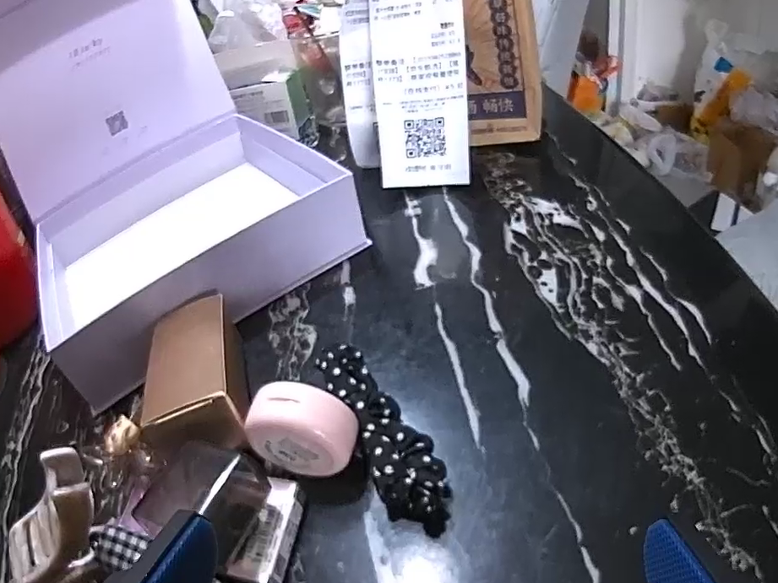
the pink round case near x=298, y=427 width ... 4.8 cm
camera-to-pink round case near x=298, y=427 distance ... 20.9 cm
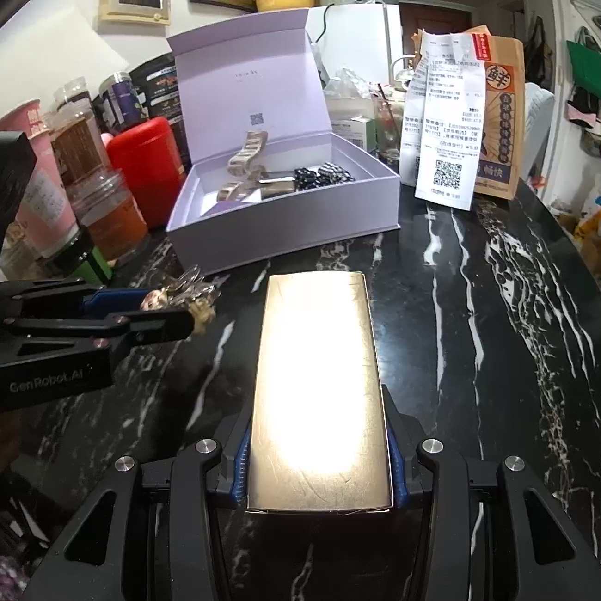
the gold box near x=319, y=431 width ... 4.3 cm
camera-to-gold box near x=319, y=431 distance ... 8.6 cm
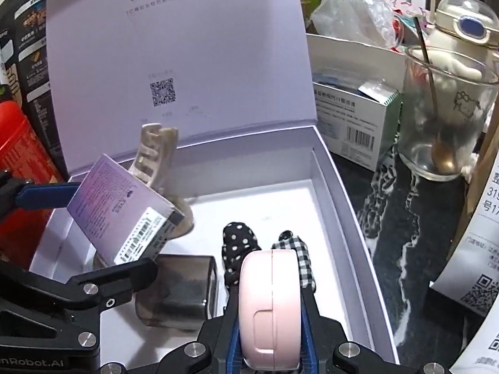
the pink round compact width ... 2.0 cm
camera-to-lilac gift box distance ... 15.9 cm
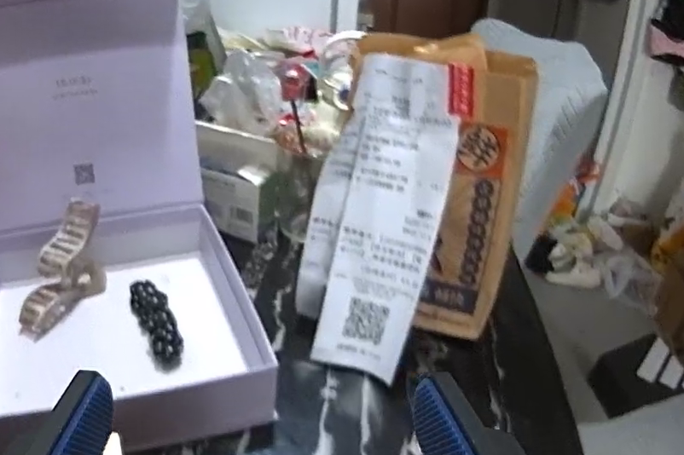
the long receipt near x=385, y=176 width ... 10.2 cm
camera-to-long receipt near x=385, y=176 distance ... 39.8 cm
